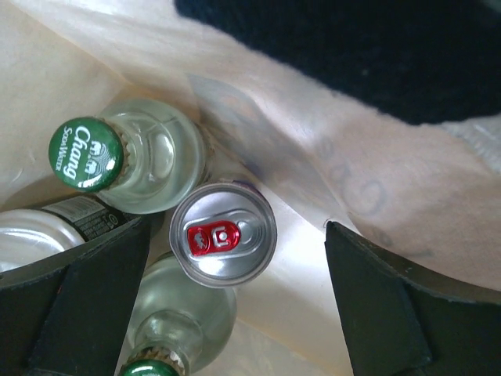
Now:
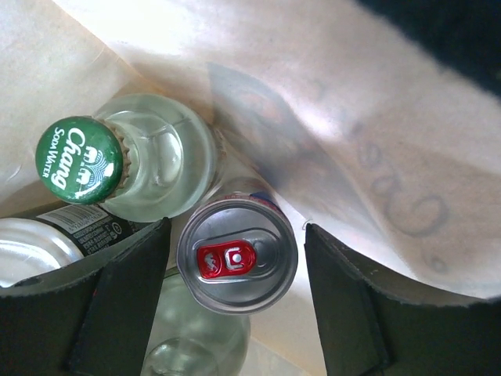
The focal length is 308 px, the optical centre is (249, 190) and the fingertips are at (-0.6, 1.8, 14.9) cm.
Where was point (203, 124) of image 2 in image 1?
[191, 123]
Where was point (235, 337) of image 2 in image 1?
[222, 309]
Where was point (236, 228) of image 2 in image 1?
[222, 209]
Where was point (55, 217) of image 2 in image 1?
[58, 208]
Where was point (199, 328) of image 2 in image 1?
[188, 301]
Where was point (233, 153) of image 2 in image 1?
[221, 149]
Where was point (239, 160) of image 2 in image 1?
[227, 155]
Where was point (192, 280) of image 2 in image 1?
[183, 257]
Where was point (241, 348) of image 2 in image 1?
[228, 321]
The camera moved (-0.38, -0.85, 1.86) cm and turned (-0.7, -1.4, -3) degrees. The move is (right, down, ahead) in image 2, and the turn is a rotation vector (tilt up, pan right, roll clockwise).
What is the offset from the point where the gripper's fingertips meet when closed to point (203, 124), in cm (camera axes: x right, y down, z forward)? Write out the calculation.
Same point in image 1: (191, 123)
Lens distortion: small
With the camera's turn undone = (191, 123) rotated by (0.7, 1.4, 3) degrees = (202, 117)
Disparity in y = 117 - 124 = -7 px, too small to triangulate
Estimated depth ≈ 15.7 cm
Right of the camera = (x - centre x) · depth / focal length = (203 - 249) · 15.7 / 308 = -2.3 cm
Down from the camera = (y - centre y) · depth / focal length = (124 - 190) · 15.7 / 308 = -3.4 cm
Offset = (right, down, depth) - fingertips = (-2.3, -3.4, 15.7) - (-0.6, 1.8, 14.9) = (-1.7, -5.2, 0.8) cm
Would the fingertips close on that exact spot? no
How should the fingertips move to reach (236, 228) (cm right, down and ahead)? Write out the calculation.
Same point in image 1: (222, 209)
Lens distortion: small
With the camera's turn undone = (222, 209) rotated by (0.7, 1.4, 3) degrees = (229, 204)
Disparity in y = 204 - 228 = -24 px
Pixels from centre = 204 - 190 = 14 px
Depth = (focal length · move down - pixels from centre · move ahead) / disparity = (308 · (-0.85) - 14 · 1.86) / (-24) = (-261.8 - 26.04) / (-24) = -287.84 / (-24) = 12.0 cm
Right of the camera = (x - centre x) · depth / focal length = (236 - 249) · 12.0 / 308 = -0.5 cm
Down from the camera = (y - centre y) · depth / focal length = (228 - 190) · 12.0 / 308 = 1.5 cm
Offset = (right, down, depth) - fingertips = (-0.5, 1.5, 12.0) - (-0.6, 1.8, 14.9) = (0.1, -0.3, -2.9) cm
Would the fingertips close on that exact spot? no
